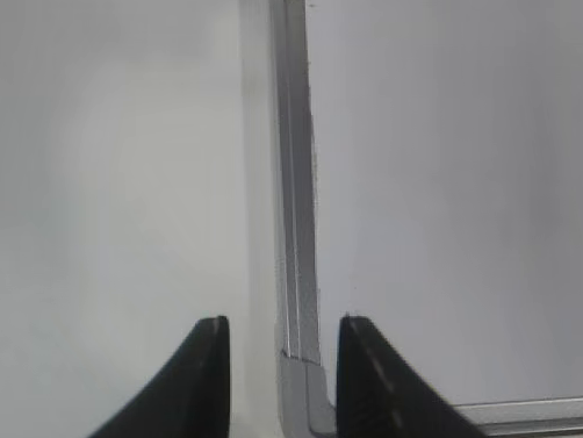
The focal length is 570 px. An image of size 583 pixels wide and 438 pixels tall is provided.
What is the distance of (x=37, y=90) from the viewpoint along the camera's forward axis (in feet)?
0.93

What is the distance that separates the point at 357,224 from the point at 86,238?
0.453 feet

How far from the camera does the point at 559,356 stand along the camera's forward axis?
1.023 ft

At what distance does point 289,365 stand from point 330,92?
0.470 feet

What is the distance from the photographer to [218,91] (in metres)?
0.30

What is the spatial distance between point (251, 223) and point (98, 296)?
0.09 meters

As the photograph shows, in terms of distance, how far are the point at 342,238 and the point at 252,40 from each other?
114mm

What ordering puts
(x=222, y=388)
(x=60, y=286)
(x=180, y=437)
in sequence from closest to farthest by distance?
(x=180, y=437)
(x=222, y=388)
(x=60, y=286)

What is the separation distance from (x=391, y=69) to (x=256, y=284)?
0.436 ft

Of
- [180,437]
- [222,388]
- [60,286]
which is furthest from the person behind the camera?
[60,286]

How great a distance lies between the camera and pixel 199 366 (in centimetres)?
9.4

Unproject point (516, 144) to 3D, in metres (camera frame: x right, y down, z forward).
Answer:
(0.119, -0.040, 0.309)

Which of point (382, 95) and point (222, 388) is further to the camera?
point (382, 95)

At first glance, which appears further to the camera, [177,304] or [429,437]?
[177,304]

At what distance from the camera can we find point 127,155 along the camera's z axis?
289mm

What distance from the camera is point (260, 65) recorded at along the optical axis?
29.9cm

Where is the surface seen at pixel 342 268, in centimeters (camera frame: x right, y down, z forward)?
(2.6, 2.6, 29.8)

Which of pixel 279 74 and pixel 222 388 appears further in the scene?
pixel 279 74

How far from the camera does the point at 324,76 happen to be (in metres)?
0.30

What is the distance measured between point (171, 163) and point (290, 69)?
79mm

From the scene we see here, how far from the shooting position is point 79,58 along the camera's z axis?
28.6 cm

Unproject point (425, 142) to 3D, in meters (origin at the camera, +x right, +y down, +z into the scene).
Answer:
(0.070, -0.040, 0.302)

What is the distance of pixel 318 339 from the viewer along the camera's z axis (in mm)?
298
